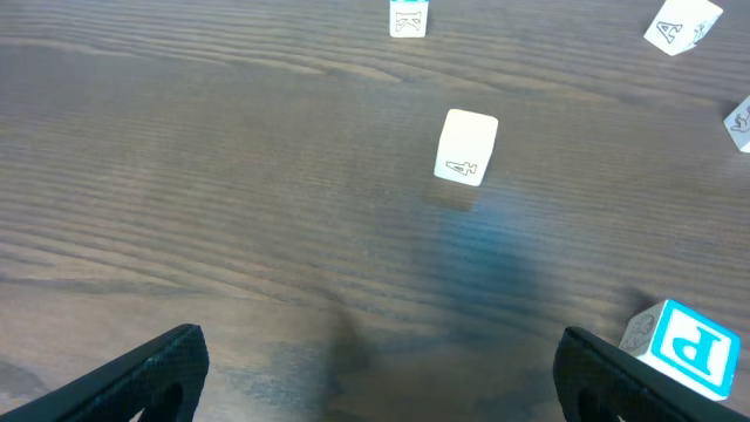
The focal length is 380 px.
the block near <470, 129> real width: 2.9 centimetres
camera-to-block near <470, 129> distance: 21.6 centimetres
